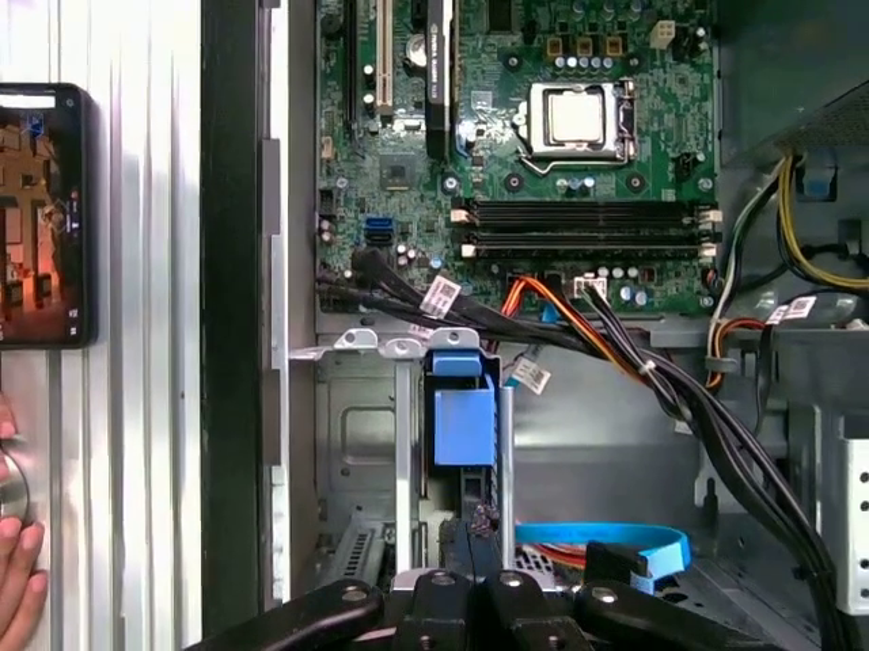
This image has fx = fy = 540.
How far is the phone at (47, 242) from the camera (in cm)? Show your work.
Physical span ≈ 16.5 cm
Edges: (47, 83), (47, 347)
Span in pixels = 347 - 83 = 264 px
Depth = focal length × physical span / span in pixels = 540 × 16.5 / 264 = 33.8 cm
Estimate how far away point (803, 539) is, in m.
0.22
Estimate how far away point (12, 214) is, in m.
0.33
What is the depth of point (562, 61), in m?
0.32
